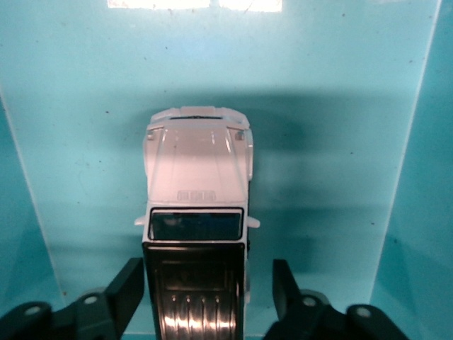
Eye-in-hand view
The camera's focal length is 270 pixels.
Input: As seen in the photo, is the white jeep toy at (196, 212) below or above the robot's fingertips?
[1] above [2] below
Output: 1
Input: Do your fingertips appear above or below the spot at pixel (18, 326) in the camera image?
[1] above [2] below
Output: 1
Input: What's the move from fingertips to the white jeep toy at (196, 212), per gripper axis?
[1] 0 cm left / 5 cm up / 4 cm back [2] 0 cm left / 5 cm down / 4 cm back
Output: 1
